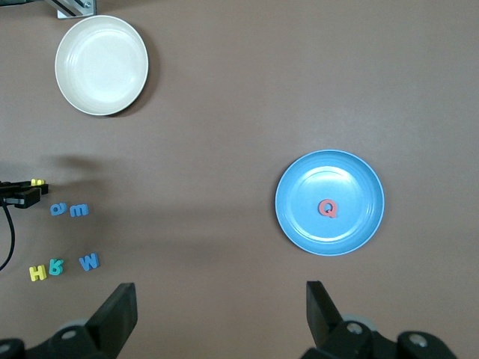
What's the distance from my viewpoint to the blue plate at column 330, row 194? 55.0 cm or so.
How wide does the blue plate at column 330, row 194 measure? Looks like 19.7 cm.
